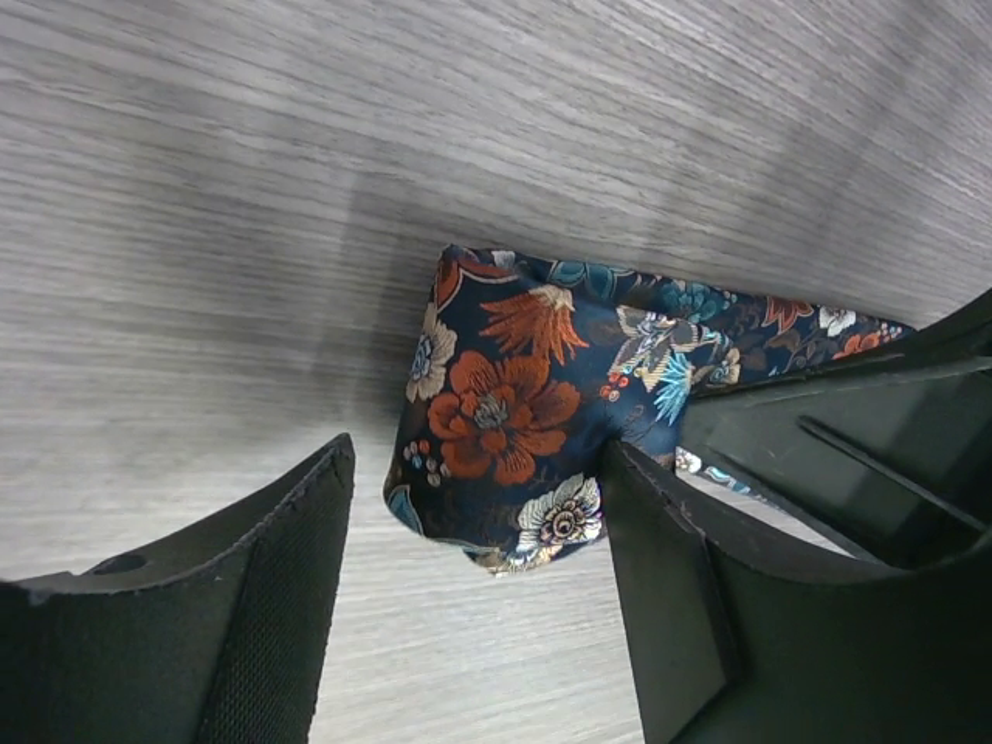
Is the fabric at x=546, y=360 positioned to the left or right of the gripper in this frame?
right
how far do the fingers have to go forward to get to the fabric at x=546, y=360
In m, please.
0.006
